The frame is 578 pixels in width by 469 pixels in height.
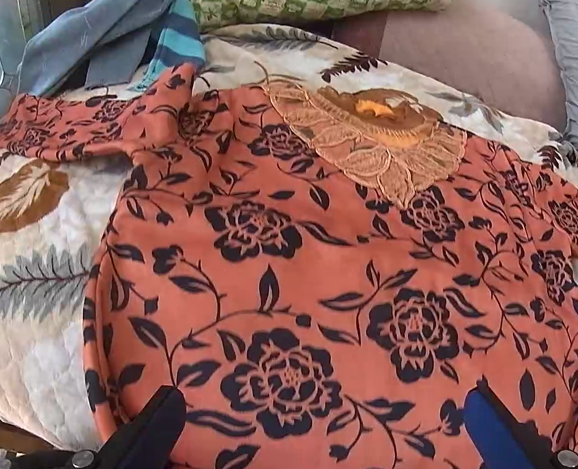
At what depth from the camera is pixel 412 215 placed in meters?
0.299

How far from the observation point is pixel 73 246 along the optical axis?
0.809 ft

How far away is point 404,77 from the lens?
0.527 m

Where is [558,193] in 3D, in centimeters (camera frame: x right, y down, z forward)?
(39.6, -8.3, 37.2)

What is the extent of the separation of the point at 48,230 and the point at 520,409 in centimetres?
44.6

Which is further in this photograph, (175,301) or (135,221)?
(135,221)

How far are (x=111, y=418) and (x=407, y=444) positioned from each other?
0.635ft

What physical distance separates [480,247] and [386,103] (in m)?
0.258

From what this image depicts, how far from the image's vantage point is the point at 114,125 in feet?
1.174

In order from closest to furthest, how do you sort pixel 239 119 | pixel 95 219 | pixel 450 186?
pixel 95 219 → pixel 450 186 → pixel 239 119

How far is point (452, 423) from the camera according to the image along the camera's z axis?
0.591 ft

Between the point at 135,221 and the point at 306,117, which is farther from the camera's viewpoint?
the point at 306,117

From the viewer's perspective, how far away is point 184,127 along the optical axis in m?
0.338

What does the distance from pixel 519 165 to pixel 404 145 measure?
0.576ft

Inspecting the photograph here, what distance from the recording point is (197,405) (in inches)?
7.15

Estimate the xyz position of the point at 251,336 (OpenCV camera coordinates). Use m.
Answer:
(-0.025, 0.066, 0.208)

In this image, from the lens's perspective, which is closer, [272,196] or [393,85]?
[272,196]

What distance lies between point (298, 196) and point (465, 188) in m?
0.192

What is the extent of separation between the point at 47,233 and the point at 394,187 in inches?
13.53

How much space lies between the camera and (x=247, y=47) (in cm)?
52.7

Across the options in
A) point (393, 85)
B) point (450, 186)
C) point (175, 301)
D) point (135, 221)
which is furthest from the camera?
point (393, 85)

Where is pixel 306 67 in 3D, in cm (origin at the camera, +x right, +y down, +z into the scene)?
(2.2, -28.5, 50.7)

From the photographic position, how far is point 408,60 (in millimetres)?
591
